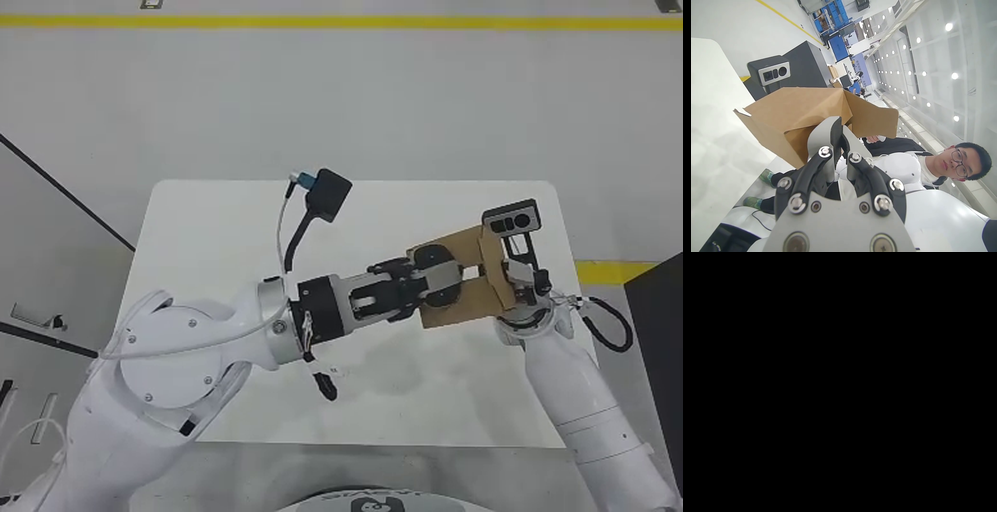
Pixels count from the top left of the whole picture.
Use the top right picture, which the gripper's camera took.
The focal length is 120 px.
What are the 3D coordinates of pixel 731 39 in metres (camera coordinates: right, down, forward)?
(-1.300, -1.054, 1.223)

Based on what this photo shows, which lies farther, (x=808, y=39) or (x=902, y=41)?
(x=902, y=41)

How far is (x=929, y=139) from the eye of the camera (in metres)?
6.604

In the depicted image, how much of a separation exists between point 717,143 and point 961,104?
7.730m

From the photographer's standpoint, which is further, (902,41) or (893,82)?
(893,82)

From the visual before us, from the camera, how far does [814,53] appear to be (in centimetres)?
99.7

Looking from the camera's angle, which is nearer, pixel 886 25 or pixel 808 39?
pixel 808 39

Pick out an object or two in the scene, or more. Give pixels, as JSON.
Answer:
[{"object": "carton", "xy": [799, 107]}]

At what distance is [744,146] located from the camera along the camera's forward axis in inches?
17.97

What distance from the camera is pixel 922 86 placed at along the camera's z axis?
6512 millimetres

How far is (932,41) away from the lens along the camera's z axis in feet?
16.245

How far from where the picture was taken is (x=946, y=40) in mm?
4381

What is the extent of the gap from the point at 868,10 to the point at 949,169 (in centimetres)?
784.7

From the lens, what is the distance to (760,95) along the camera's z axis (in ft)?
3.787

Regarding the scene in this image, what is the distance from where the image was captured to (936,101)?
240.40 inches

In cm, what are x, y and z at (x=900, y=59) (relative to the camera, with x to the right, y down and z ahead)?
(383.4, -439.1, 704.8)

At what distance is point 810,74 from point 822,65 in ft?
0.645

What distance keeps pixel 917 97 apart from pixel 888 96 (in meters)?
1.842
